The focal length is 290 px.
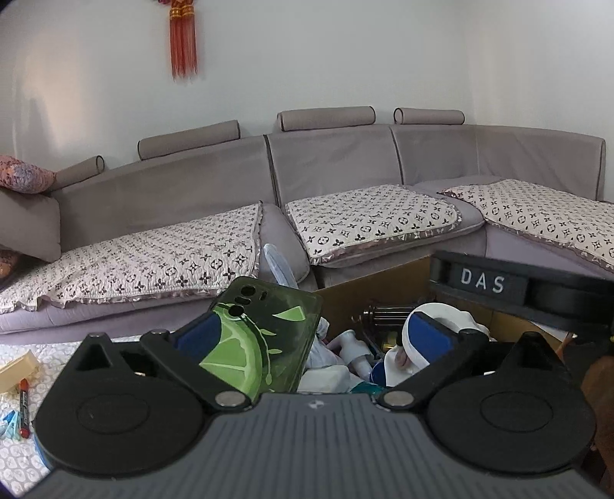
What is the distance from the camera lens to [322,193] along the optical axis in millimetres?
1161

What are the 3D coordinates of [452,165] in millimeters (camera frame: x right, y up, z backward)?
(686, 411, -1303)

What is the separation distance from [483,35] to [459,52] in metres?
0.198

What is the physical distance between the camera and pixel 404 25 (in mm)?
1098

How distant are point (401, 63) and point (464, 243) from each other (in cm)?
98.6

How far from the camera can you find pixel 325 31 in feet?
3.382

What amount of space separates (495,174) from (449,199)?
0.632m

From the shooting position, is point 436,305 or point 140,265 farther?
point 140,265

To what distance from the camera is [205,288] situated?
559 millimetres

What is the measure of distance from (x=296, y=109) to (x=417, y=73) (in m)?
0.669

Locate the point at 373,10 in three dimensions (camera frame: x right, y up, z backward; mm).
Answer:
(274, 1157, -1037)

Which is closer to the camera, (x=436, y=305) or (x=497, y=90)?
(x=436, y=305)

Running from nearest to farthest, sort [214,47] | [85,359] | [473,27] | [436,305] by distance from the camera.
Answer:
[85,359] < [436,305] < [214,47] < [473,27]

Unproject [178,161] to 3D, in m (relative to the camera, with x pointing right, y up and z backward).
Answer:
(-0.543, 0.329, -0.991)

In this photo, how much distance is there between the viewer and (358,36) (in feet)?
3.524

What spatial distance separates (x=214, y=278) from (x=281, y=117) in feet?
2.563

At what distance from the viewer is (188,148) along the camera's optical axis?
3.279 feet

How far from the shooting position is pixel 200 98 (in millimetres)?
995

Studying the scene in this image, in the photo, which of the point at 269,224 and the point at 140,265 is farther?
the point at 269,224

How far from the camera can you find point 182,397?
0.181ft

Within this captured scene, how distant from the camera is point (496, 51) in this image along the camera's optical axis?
3.385 feet

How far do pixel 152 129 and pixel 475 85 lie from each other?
1667 mm

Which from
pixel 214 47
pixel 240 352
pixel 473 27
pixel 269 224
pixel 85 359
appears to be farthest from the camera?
pixel 473 27
